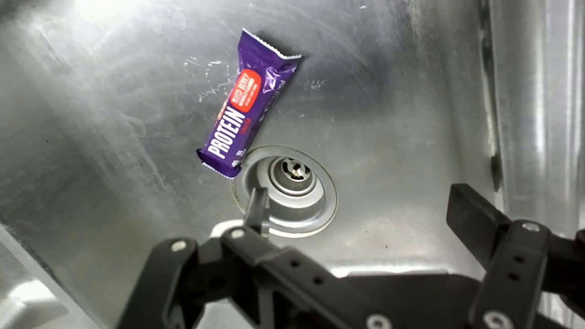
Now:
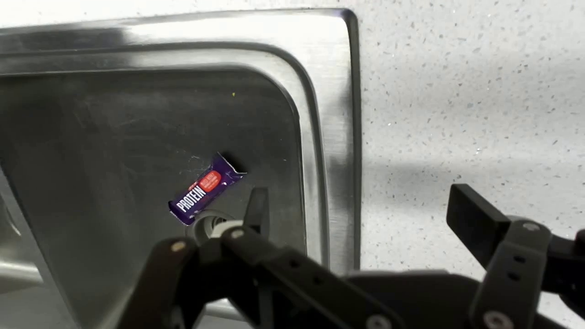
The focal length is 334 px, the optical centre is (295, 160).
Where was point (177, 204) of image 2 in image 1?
[209, 148]
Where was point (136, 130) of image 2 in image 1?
[118, 48]
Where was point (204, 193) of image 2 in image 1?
[241, 116]
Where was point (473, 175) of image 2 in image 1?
out of view
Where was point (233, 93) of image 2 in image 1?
out of view
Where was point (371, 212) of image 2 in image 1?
out of view
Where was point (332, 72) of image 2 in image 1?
out of view
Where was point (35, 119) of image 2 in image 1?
out of view
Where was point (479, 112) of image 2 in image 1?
out of view
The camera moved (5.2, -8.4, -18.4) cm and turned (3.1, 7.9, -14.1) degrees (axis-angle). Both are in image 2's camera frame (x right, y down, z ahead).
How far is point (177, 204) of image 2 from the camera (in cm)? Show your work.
Match in image 1: (209, 148)
Lens distortion: small
Corrected for the turn = (209, 148) rotated by (-3.1, -7.9, 14.1) degrees = (162, 138)
Shift in y = 138 - 204 = -66 px
Pixels from centre = 138 - 160 = -22 px
Depth = (focal length * move down - pixels from centre * move ahead) / shift = (334 * (-8.4) - (-22) * (-18.4)) / (-66) = (-2805.6 - 404.8) / (-66) = -3210.4 / (-66) = 48.6 cm
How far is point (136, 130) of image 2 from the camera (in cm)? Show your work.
Match in image 1: (118, 48)
Lens distortion: small
Corrected for the turn = (118, 48) rotated by (-3.1, -7.9, 14.1) degrees = (93, 12)
Shift in y = 12 - 130 = -118 px
Pixels from centre = 12 - 160 = -148 px
Depth = (focal length * move down - pixels from centre * move ahead) / shift = (334 * (-8.4) - (-148) * (-18.4)) / (-118) = (-2805.6 - 2723.2) / (-118) = -5528.8 / (-118) = 46.9 cm
